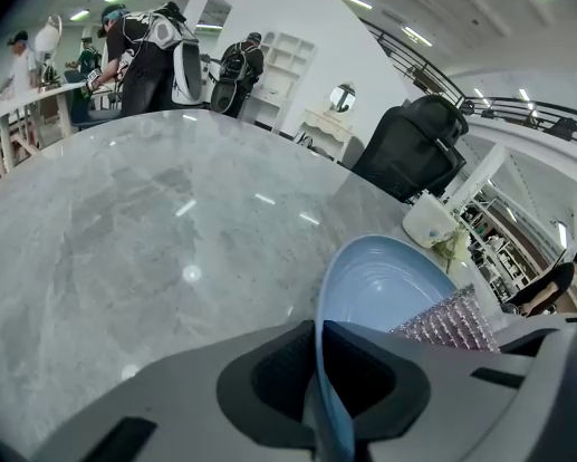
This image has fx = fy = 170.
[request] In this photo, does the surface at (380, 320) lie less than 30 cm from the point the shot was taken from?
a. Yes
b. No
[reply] a.
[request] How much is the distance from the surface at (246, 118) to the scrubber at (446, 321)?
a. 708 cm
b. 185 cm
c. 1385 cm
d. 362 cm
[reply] d.
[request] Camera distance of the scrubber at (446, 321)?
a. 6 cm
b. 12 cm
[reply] a.
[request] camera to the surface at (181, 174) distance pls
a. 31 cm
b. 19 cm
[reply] b.
